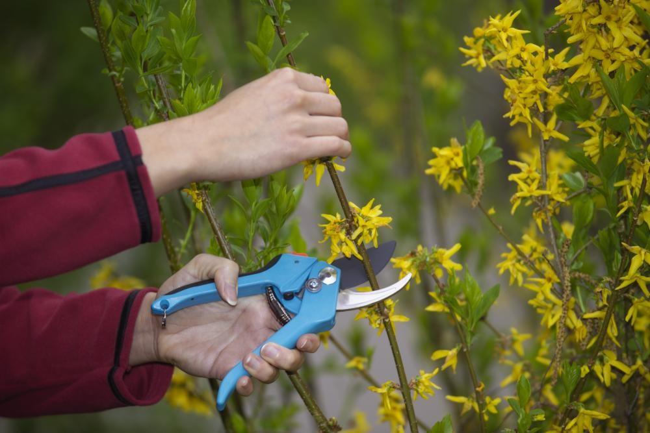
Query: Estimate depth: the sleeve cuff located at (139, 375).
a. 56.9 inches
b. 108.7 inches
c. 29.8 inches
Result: c. 29.8 inches
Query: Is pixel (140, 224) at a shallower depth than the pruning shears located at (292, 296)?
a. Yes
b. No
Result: a. Yes
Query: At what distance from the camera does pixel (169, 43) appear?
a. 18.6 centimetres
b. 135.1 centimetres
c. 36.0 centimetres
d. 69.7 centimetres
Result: d. 69.7 centimetres
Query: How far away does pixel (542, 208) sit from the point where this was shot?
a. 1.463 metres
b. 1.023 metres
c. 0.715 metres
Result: c. 0.715 metres
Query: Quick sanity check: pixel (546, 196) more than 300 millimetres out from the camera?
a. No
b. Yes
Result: b. Yes
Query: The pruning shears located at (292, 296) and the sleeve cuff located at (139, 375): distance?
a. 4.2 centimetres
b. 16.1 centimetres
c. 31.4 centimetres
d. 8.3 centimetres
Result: b. 16.1 centimetres
